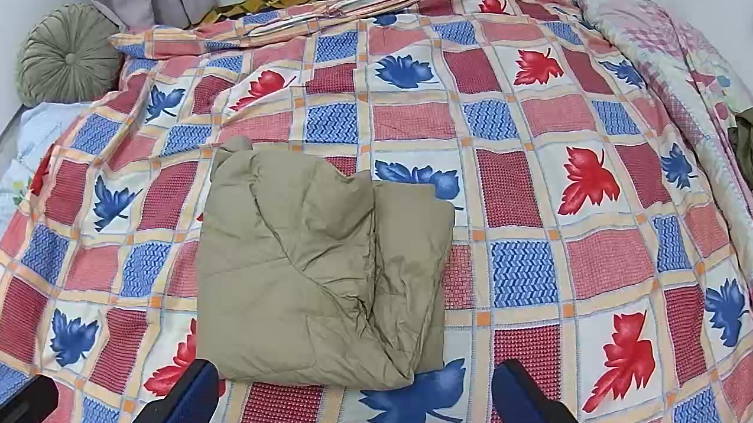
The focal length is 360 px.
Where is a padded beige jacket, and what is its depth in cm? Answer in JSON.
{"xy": [319, 268], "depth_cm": 38.9}
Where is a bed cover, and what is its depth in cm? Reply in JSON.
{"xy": [594, 265], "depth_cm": 44.1}
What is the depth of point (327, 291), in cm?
37.9
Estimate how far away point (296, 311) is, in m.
0.369
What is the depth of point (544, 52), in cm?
62.9
